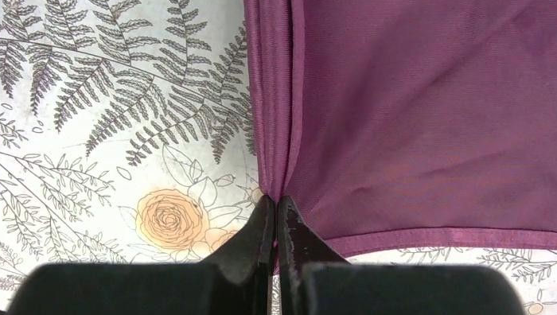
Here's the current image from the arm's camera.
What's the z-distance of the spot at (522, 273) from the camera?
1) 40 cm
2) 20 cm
2) 20 cm

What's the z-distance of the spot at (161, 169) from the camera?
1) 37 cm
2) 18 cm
2) 18 cm

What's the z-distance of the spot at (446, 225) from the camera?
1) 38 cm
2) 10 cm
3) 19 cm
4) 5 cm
3) 19 cm

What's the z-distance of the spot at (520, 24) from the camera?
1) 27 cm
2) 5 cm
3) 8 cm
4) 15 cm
4) 15 cm

